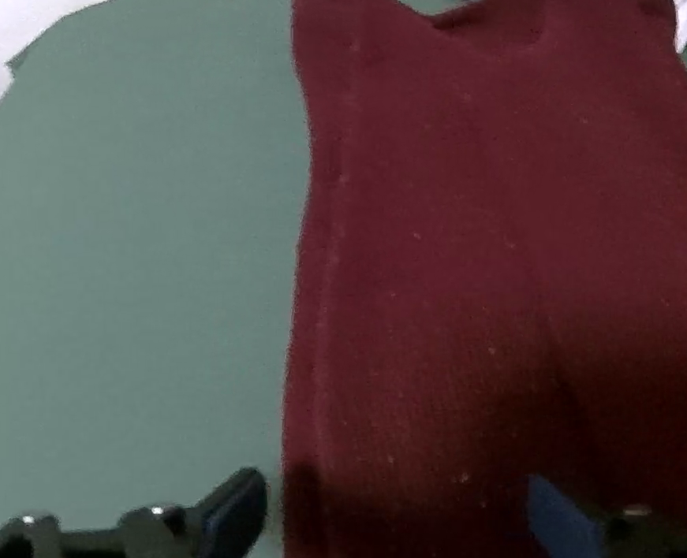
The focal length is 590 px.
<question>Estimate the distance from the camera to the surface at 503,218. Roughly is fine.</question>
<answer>23 cm</answer>
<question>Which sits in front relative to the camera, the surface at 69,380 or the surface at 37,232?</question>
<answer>The surface at 69,380</answer>
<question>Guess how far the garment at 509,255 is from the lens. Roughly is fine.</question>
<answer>22 cm</answer>
